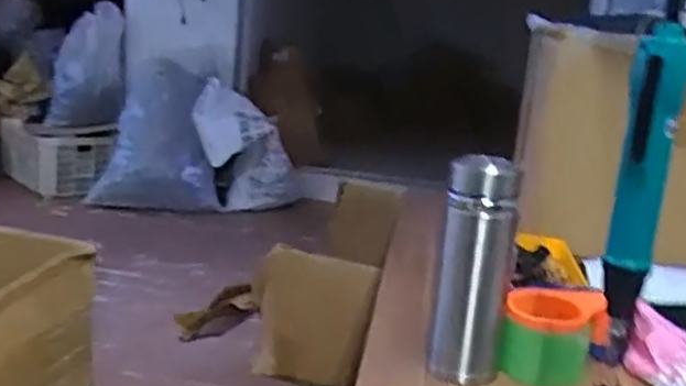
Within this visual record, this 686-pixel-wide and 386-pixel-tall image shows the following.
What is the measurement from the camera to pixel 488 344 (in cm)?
72.6

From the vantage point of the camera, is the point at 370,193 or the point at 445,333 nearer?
the point at 445,333

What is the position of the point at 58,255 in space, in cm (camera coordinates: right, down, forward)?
(-26.9, 6.0, 73.3)

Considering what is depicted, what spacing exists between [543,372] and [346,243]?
994 millimetres

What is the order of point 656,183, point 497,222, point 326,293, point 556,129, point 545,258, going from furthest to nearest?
point 326,293 > point 556,129 > point 545,258 > point 497,222 > point 656,183

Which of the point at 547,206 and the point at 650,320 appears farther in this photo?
the point at 547,206

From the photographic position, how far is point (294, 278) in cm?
153.0

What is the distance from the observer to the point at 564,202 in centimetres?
125.6

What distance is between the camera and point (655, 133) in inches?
20.90

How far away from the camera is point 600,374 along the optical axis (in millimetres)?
767

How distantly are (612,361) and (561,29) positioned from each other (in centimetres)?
47.4

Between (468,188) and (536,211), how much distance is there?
0.601m

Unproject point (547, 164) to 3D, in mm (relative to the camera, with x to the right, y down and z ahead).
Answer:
(324, -45, 1216)

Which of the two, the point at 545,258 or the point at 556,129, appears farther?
the point at 556,129

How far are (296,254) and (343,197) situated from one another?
0.315m

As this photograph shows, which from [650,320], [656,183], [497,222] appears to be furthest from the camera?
[650,320]

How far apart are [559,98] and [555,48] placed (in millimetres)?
94

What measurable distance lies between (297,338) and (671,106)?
3.646 feet

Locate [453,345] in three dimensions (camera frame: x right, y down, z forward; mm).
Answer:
(104, 145, 728)

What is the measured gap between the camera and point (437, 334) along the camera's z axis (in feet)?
2.381

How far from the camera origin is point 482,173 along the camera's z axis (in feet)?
2.270

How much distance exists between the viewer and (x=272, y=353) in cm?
155.5

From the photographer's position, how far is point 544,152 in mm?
1212
